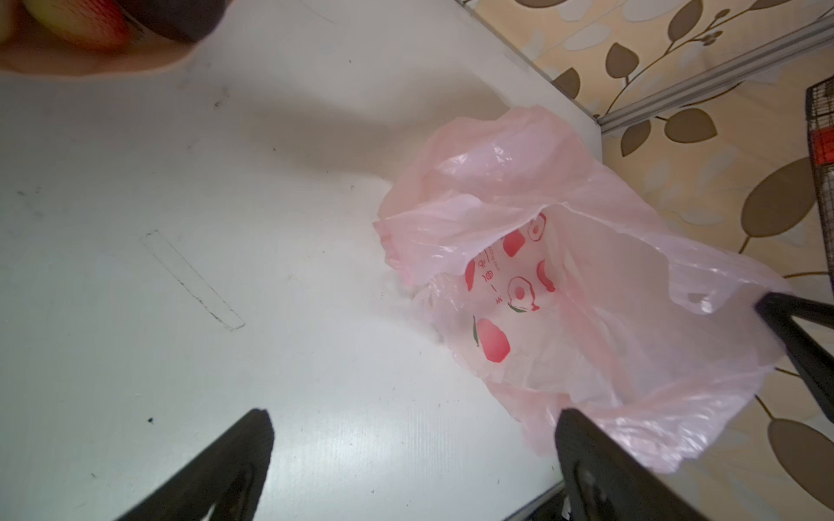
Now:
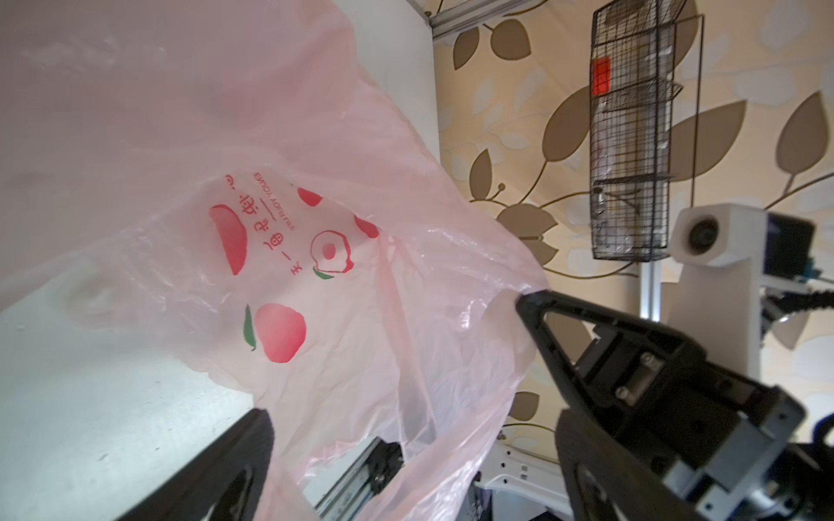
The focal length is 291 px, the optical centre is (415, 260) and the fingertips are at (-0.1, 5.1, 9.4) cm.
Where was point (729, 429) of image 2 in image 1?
out of view
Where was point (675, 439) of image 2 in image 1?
out of view
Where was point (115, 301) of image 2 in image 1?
[419, 286]
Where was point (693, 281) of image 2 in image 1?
out of view
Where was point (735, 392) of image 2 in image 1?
out of view
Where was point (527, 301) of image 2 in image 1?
[773, 298]
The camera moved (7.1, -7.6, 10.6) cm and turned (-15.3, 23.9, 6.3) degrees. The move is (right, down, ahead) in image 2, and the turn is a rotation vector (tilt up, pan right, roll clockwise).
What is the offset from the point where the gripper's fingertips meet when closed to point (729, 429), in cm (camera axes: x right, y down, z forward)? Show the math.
Match in image 1: out of view, so can't triangulate
Depth ≈ 11.6 cm
Right of the camera ≈ 12.6 cm
Down from the camera ≈ 6.3 cm
Offset = (right, down, depth) − fingertips = (12.6, 6.3, 11.6) − (-0.1, 5.1, 9.4) = (12.7, 1.2, 2.2) cm
Is that point where the fingertips would close? no
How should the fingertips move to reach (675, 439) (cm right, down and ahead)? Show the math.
Match in image 1: out of view, so can't triangulate
Depth ≈ 12.9 cm
Right of the camera ≈ 11.6 cm
Down from the camera ≈ 7.4 cm
Offset = (right, down, depth) − fingertips = (11.6, 7.4, 12.9) − (-0.1, 5.1, 9.4) = (11.7, 2.3, 3.5) cm
Is that point where the fingertips would close? no
